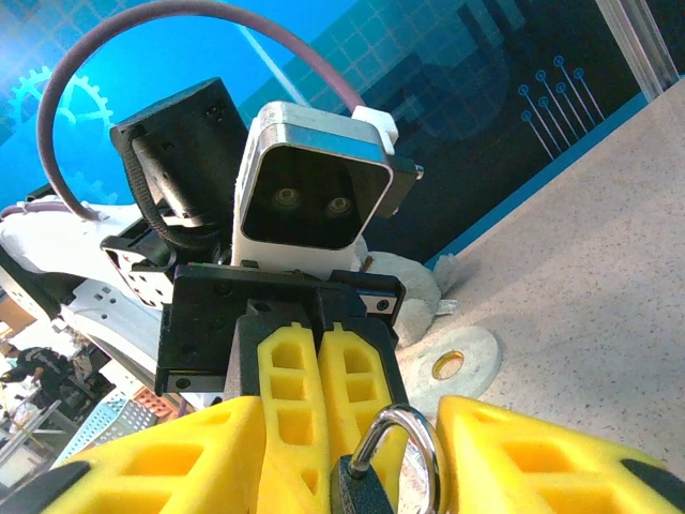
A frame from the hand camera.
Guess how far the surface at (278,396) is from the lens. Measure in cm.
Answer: Around 12.7 cm.
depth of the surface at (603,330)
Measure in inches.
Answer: Around 15.1 in.
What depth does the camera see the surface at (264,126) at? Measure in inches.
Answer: Around 4.7 in.
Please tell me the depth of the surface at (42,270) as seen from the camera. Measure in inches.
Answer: Around 15.4 in.
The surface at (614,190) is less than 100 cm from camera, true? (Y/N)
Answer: Y.
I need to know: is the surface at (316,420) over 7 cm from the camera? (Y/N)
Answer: Y.
